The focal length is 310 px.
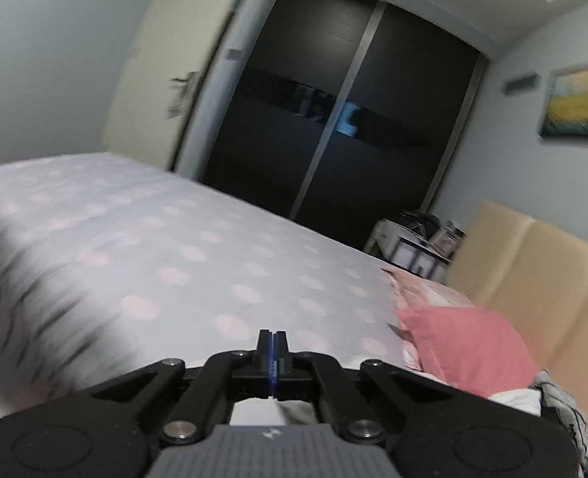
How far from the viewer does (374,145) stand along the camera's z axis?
7.223ft

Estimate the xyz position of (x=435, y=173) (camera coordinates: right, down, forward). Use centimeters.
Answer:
(108.9, -51.1, 221.7)

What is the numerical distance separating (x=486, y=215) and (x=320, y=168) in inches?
49.25

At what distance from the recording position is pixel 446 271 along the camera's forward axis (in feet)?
5.174

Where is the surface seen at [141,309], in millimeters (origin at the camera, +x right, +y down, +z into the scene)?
(-258, 117, 480)

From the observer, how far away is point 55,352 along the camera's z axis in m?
0.309

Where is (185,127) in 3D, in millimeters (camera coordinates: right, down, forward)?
(-793, -842, 2146)

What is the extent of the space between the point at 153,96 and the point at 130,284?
206.3 cm

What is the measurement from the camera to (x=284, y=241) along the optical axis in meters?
1.121

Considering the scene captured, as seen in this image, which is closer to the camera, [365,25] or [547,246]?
[547,246]

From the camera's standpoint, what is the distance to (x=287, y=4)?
6.347ft

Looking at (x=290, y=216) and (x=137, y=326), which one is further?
(x=290, y=216)

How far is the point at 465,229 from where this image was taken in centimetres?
172.8

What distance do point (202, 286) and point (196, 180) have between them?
188.4 centimetres

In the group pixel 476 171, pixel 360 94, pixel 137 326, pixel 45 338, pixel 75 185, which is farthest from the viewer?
pixel 360 94

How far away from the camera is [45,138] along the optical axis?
158.8cm

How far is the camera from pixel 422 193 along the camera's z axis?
7.437ft

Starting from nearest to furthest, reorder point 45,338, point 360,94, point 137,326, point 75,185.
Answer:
point 45,338, point 137,326, point 75,185, point 360,94

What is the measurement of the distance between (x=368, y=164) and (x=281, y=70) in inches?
37.38

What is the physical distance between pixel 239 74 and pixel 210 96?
0.959 feet

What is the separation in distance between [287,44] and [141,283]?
215.7 cm

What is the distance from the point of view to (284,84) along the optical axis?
213.0 centimetres
